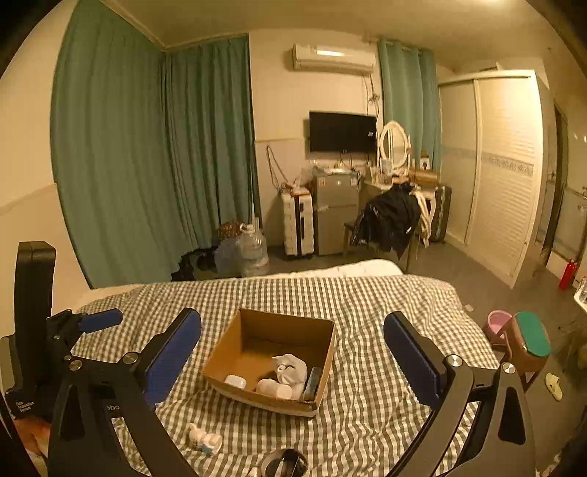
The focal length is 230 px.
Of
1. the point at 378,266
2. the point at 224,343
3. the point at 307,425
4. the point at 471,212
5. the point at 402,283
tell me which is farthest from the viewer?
the point at 471,212

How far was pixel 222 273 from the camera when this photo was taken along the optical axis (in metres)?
2.06

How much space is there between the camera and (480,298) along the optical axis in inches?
54.85

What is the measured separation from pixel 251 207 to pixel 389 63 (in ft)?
7.86

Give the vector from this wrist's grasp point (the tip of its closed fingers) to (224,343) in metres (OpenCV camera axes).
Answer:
(-0.146, 0.168, 0.301)

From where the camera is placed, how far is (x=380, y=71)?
6.185ft

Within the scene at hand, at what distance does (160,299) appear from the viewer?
64.3 cm

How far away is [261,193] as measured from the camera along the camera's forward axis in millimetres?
2359

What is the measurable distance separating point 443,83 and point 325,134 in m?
1.79

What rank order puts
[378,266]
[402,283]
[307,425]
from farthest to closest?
[378,266], [402,283], [307,425]

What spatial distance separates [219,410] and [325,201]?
75.40 inches

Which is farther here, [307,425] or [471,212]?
[471,212]

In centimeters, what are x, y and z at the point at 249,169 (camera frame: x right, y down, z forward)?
(-47.4, -82.8, 231.0)

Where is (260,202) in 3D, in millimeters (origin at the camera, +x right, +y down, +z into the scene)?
(-352, -471, 2400)

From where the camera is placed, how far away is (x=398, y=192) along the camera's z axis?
4.625 feet

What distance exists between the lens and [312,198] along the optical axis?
6.943ft

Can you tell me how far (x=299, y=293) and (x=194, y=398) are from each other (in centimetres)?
42.8

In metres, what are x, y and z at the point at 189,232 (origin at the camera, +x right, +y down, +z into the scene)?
(-1.166, -0.153, 2.367)

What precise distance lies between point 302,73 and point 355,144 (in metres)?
0.97

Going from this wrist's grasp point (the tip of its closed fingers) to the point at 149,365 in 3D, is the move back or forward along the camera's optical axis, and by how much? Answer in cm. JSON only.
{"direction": "back", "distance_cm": 6.8}

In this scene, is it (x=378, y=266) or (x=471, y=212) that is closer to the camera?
(x=378, y=266)

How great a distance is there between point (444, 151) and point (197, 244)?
3.27m

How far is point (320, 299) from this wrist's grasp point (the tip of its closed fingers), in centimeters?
55.6

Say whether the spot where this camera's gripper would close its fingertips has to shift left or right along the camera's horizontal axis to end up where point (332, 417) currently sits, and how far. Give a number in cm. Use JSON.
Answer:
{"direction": "right", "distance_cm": 7.4}

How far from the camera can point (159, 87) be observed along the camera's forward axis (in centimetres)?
158.4

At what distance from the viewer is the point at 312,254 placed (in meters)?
2.28

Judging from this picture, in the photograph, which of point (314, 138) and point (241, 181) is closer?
point (314, 138)
